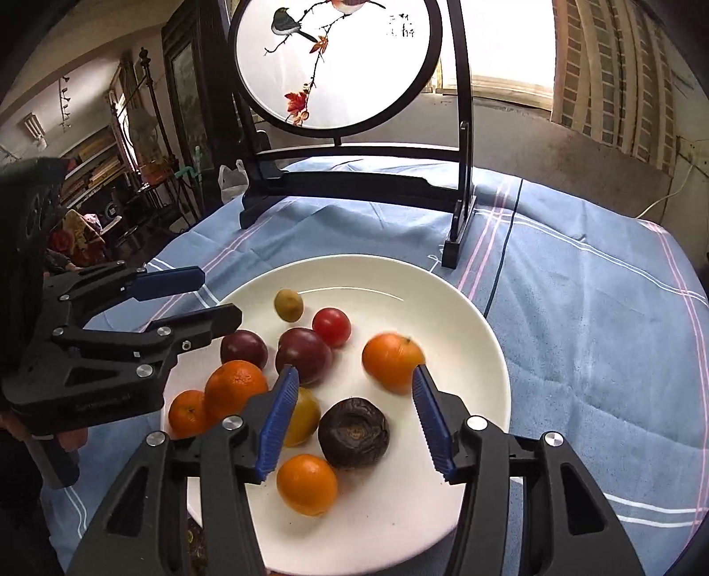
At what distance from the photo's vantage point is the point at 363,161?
527 mm

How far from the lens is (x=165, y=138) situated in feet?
4.60

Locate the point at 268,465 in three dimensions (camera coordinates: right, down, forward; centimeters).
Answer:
(-2.7, 5.0, 6.9)

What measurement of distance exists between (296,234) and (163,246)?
254.7 cm

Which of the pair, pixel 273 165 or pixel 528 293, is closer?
pixel 528 293

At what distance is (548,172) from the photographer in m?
0.68

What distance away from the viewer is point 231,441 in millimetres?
65

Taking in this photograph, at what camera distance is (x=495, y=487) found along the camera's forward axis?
0.156 ft

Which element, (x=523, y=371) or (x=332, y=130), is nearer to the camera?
(x=523, y=371)

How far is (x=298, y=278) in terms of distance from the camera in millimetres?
259

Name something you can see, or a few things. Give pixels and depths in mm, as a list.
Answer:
- red tomato [330,326]: 204 mm
- dark wrinkled fruit [353,432]: 145 mm
- blue cloth [575,309]: 209 mm
- green fruit [289,305]: 222 mm
- black stand [355,176]: 346 mm
- white plate [414,495]: 129 mm

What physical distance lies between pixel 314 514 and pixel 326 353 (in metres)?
0.11

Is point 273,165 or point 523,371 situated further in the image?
point 273,165

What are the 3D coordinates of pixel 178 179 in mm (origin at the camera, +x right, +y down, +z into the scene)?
(-1371, -947, 1623)

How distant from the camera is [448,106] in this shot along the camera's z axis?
2.386ft

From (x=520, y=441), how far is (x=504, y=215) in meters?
0.36

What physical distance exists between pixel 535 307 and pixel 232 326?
0.25 metres

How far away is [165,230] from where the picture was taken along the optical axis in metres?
2.16
